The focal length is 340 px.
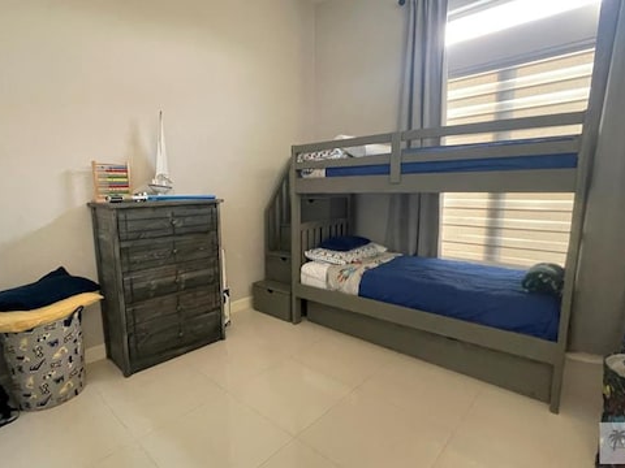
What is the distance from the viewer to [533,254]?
277cm

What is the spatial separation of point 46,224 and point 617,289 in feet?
11.5

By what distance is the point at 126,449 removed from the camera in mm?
1512

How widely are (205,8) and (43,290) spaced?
244 cm

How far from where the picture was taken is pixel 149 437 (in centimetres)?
159

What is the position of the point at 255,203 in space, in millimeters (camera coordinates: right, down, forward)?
(-576, -302, 3293)

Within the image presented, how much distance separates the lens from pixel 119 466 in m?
1.42

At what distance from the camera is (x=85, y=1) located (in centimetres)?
203

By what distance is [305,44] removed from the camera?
3.61 meters

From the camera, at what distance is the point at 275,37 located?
329 cm

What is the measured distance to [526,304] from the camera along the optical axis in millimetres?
2050

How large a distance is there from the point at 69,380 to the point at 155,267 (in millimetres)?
800

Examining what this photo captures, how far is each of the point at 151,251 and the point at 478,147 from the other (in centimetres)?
210

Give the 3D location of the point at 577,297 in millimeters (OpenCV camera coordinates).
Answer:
(1651, 399, 2305)

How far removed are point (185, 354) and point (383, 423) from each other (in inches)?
56.1

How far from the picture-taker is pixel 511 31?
8.79 feet

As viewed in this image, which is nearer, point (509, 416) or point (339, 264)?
point (509, 416)

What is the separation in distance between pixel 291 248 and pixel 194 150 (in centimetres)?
122

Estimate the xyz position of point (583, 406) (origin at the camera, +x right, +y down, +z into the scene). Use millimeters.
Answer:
(1476, 950, 2015)

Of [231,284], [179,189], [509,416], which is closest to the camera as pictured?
[509,416]

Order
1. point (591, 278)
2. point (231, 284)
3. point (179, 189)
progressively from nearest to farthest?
point (591, 278) → point (179, 189) → point (231, 284)

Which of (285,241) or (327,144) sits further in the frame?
(285,241)
